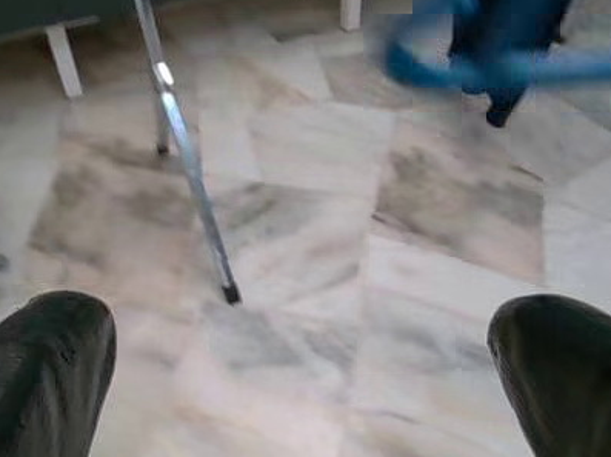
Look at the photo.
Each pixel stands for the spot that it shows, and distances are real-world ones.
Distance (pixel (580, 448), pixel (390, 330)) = 0.914 m
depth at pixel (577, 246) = 1.108 m
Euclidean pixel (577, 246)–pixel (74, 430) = 1.147 m
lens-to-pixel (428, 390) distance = 0.902 m
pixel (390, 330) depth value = 0.975 m
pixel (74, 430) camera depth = 0.079 m
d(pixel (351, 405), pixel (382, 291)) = 0.218 m
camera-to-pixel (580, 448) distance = 0.077 m
